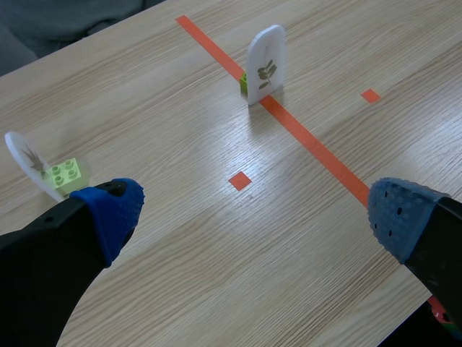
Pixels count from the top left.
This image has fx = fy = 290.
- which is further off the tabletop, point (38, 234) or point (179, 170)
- Point (38, 234).
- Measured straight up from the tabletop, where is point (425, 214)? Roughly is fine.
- Approximately 22 cm.
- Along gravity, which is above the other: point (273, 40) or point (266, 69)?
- Point (273, 40).
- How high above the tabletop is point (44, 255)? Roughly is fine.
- Approximately 24 cm.
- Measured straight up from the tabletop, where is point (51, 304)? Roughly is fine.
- Approximately 23 cm.
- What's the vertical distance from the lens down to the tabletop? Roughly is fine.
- Approximately 30 cm.
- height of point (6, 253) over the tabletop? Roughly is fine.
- Approximately 25 cm.
